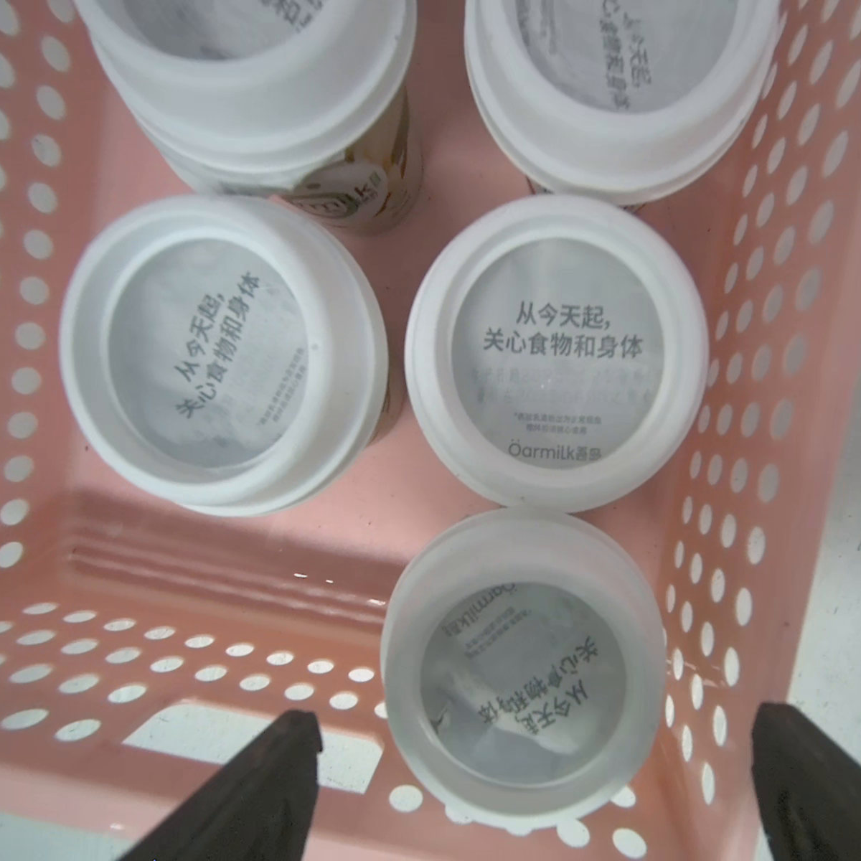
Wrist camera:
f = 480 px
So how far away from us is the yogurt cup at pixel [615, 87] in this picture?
111mm
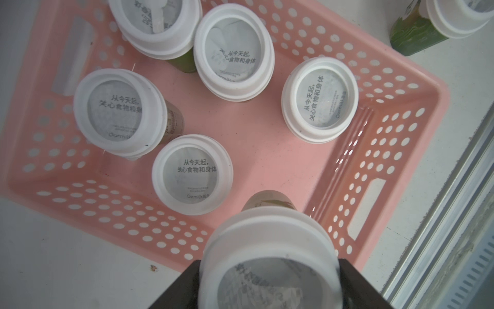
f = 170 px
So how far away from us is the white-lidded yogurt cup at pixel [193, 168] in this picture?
166mm
